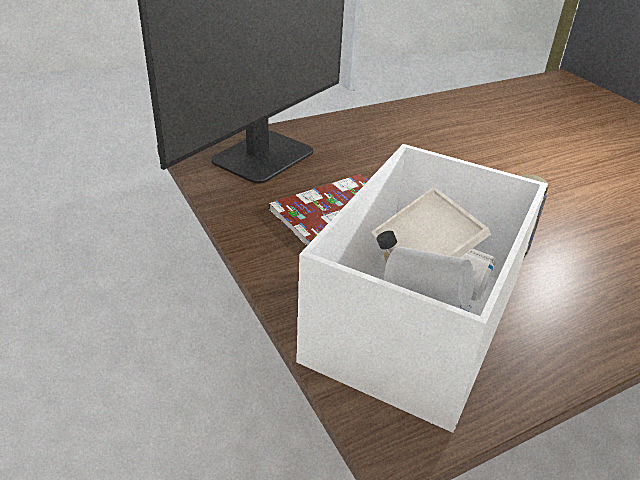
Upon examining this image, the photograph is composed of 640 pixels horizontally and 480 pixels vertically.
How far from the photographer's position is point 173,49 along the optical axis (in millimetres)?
1093

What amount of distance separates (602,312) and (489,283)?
0.663ft

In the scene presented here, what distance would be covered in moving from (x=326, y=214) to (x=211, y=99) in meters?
0.340

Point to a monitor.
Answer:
[237, 75]

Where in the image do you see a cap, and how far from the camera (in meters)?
(386, 240), 0.911 meters

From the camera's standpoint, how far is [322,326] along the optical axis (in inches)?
33.78

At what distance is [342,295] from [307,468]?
3.283ft

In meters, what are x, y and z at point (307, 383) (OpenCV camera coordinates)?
(-0.019, 0.221, 0.902)

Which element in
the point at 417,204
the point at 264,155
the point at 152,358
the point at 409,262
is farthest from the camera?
the point at 152,358

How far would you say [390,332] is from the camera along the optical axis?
796 mm

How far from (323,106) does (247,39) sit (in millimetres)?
2341

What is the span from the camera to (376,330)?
807 mm

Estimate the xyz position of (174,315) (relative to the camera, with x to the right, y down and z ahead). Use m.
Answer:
(-0.517, 0.268, 2.083)

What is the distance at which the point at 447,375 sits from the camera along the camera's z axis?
2.581 ft

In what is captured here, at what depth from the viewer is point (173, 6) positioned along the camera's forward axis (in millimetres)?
1054

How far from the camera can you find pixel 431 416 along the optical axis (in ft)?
2.775

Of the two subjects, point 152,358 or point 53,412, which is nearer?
point 53,412

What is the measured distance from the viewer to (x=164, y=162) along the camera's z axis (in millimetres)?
1188

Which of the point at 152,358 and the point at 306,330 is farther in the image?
the point at 152,358
